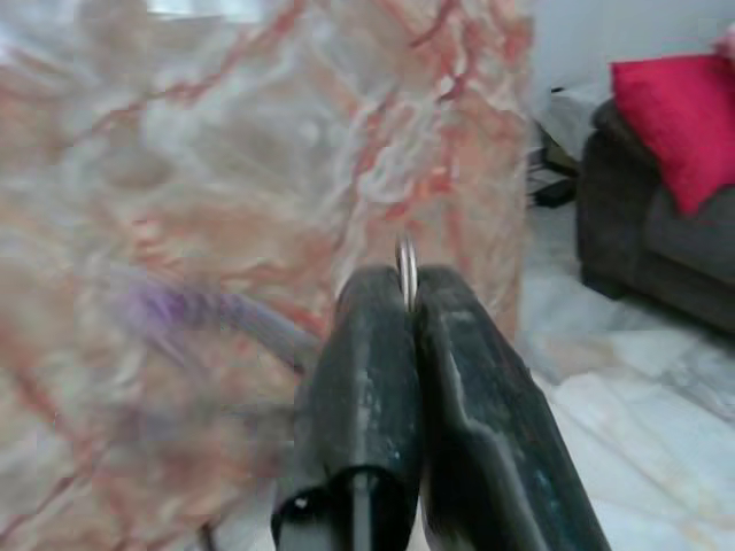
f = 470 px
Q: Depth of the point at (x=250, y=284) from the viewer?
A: 576 mm
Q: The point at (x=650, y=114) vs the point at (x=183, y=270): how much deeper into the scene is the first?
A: 512 mm
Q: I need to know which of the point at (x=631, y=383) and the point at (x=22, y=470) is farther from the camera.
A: the point at (x=631, y=383)
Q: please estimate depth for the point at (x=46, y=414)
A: 500 mm
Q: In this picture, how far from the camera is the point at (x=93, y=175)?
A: 445 mm
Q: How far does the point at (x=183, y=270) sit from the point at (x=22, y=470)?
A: 279 mm
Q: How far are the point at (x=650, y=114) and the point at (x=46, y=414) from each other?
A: 1228 mm
